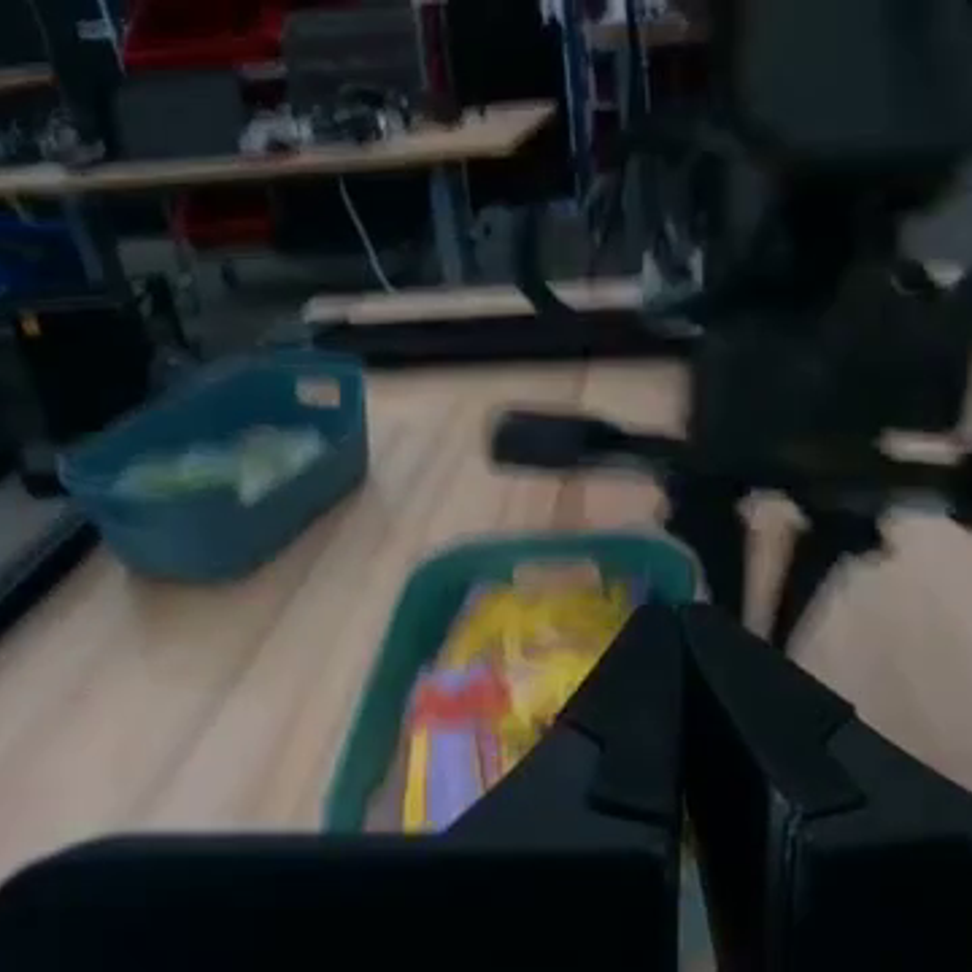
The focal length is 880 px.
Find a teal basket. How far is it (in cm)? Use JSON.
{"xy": [190, 538], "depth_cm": 41.0}
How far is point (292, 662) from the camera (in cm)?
37.4
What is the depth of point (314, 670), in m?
0.367
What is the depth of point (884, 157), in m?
0.186
